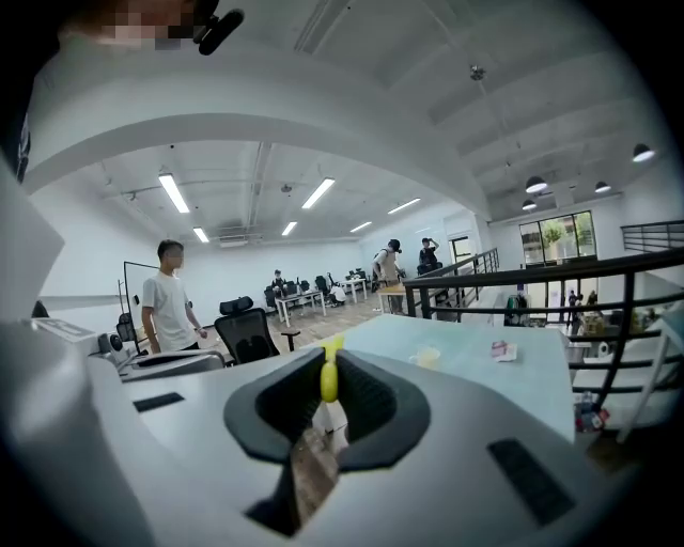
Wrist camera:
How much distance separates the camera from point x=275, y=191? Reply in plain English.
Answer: Roughly 3.65 meters from the viewpoint.
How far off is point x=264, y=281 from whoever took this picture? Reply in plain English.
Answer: It's roughly 5.49 meters from the lens.
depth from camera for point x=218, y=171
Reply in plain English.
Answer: Its depth is about 2.25 meters.
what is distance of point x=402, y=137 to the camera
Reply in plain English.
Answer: It's about 1.42 meters away.
